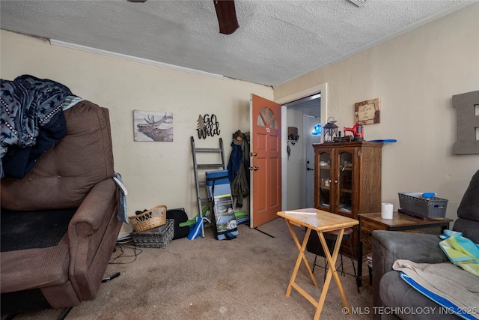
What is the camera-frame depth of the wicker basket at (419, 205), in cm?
146.5
